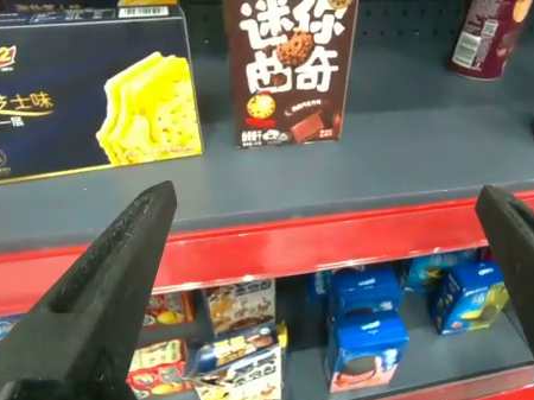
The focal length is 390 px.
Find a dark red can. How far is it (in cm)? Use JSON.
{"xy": [494, 21], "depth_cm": 40.7}
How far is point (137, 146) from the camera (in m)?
0.298
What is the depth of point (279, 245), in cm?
28.1
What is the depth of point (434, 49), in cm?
51.9
